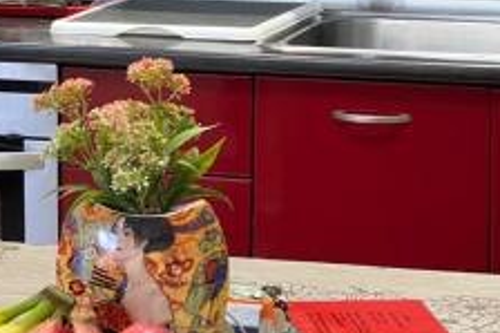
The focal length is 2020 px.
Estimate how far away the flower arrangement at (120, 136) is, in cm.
189.4
